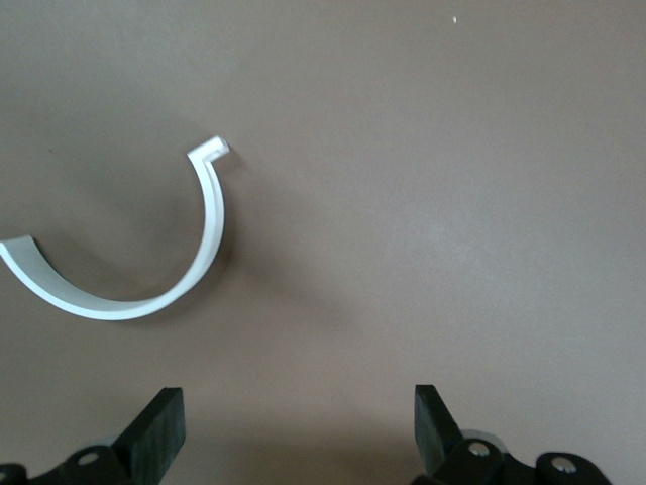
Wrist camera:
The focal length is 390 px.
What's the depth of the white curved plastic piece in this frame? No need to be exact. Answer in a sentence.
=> Its depth is about 283 millimeters.
